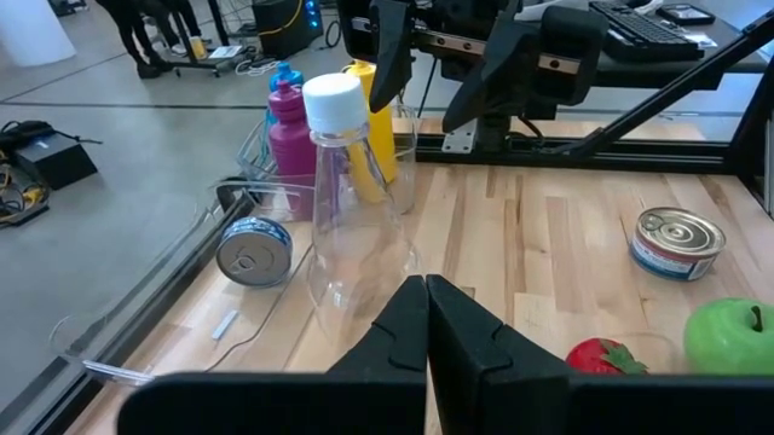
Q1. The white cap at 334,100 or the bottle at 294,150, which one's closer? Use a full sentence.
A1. In the depth comparison of the bottle at 294,150 and the white cap at 334,100, the closer one is the white cap.

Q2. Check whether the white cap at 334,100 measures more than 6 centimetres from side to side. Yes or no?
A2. No

